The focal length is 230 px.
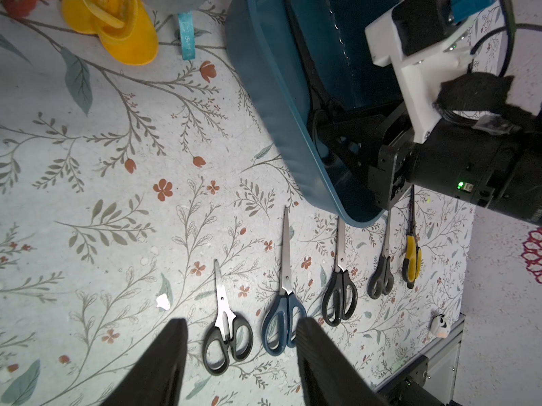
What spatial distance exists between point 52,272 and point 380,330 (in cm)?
47.2

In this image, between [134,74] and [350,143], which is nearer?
[134,74]

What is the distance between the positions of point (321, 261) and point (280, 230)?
0.085 metres

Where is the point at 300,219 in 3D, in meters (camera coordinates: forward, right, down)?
(0.275, 0.033, 0.018)

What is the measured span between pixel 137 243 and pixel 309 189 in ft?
0.545

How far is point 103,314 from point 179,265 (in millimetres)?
66

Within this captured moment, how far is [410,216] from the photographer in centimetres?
41.6

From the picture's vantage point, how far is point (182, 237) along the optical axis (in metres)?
0.196

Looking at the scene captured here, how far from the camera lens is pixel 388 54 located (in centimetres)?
16.1

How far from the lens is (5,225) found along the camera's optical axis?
0.129m

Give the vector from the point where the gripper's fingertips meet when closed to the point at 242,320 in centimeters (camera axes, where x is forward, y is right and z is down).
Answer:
(14.5, -2.2, 6.7)

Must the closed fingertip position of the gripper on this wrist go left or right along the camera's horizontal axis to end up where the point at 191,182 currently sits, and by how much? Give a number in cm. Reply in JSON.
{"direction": "left", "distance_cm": 6.0}

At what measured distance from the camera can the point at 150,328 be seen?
192 millimetres

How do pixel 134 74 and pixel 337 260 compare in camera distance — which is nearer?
pixel 134 74

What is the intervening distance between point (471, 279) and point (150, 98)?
2.669ft

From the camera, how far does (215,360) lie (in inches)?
9.30

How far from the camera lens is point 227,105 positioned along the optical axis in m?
0.200

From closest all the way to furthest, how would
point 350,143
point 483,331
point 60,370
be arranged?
1. point 60,370
2. point 350,143
3. point 483,331

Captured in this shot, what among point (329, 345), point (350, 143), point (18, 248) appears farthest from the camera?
point (350, 143)

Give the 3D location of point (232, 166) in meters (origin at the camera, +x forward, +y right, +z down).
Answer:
(0.213, -0.037, -0.032)

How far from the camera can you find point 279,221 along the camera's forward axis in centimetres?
25.6

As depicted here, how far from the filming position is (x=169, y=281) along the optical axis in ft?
0.643

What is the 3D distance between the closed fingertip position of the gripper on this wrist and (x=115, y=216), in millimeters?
136

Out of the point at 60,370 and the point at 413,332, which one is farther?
the point at 413,332

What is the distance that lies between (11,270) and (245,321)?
196 mm

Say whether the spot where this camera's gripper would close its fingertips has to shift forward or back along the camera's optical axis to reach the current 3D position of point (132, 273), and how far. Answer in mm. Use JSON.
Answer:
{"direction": "forward", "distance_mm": 82}

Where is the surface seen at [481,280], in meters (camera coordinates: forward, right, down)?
(0.629, 0.522, 0.180)
